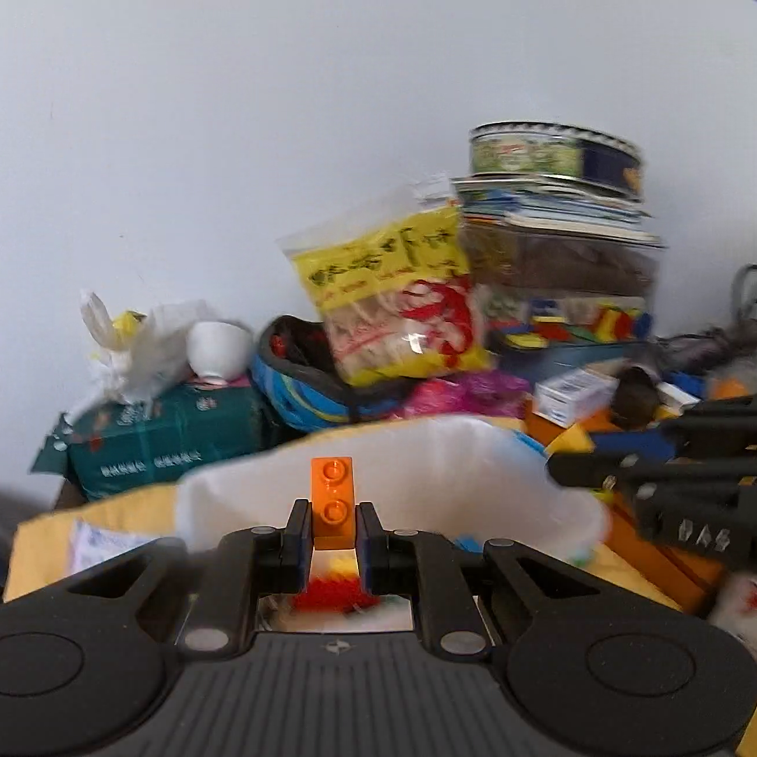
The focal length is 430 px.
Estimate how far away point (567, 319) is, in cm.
53.7
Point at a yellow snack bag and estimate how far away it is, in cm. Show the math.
Location: (390, 293)
Edges: (322, 317), (471, 285)
Size in pixels = sqrt((471 - 322)^2 + (317 - 285)^2) = 152 px
True size ≈ 21.5 cm
Distance = focal length * true size / size in pixels = 430 * 21.5 / 152 = 60.8 cm
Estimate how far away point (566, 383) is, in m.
0.455
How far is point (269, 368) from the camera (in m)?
0.556
